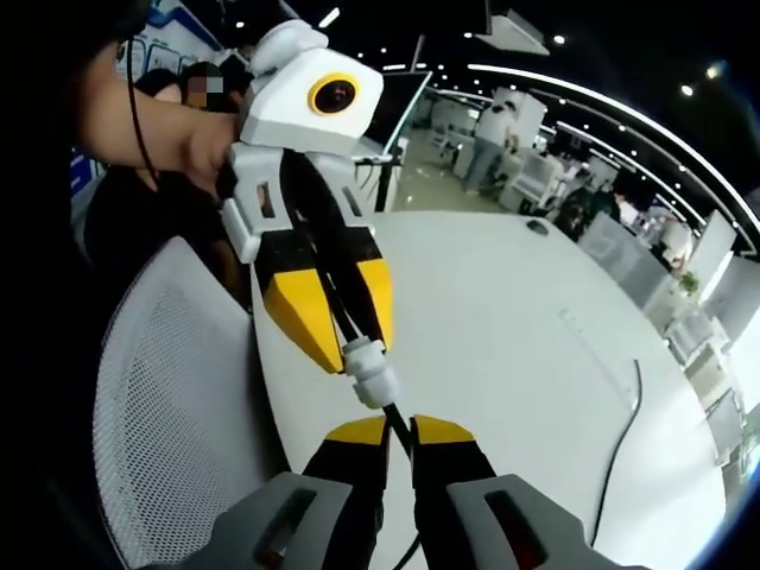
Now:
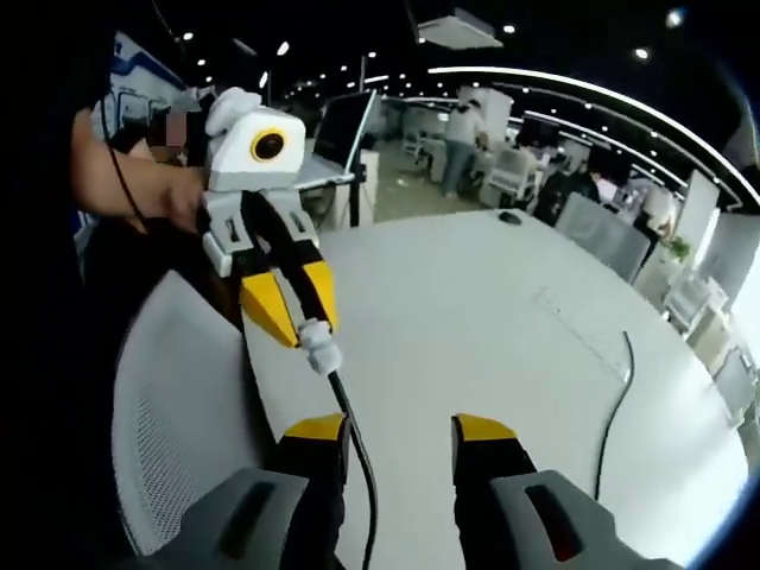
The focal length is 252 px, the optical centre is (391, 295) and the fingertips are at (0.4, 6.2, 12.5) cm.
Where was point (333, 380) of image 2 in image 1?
[389, 409]
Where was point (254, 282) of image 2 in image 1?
[291, 280]
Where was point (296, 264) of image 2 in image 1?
[348, 259]
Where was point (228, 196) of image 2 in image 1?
[265, 153]
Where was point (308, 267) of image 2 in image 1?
[363, 266]
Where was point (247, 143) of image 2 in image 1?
[306, 86]
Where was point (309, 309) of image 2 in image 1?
[360, 323]
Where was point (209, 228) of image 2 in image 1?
[233, 193]
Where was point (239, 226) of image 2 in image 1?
[275, 196]
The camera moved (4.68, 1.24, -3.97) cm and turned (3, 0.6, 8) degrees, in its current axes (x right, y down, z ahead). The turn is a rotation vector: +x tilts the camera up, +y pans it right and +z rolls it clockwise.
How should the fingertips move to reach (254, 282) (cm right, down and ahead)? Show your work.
Match in image 1: (291, 280)
Lens distortion: too large to triangulate
Depth ≈ 13.7 cm
Right of the camera ≈ -8.3 cm
Down from the camera ≈ -0.8 cm
Offset = (right, down, depth) - fingertips = (-8.3, -0.8, 13.7) - (0.4, 6.2, 12.5) = (-8.7, -7.0, 1.2) cm
Between the fingers? no
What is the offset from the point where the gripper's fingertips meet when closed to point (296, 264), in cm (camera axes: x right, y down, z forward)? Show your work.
Match in image 1: (348, 259)
Lens distortion: too large to triangulate
Depth ≈ 16.5 cm
Right of the camera ≈ -6.6 cm
Down from the camera ≈ -2.2 cm
Offset = (right, down, depth) - fingertips = (-6.6, -2.2, 16.5) - (0.4, 6.2, 12.5) = (-7.0, -8.4, 4.0) cm
Between the fingers? no
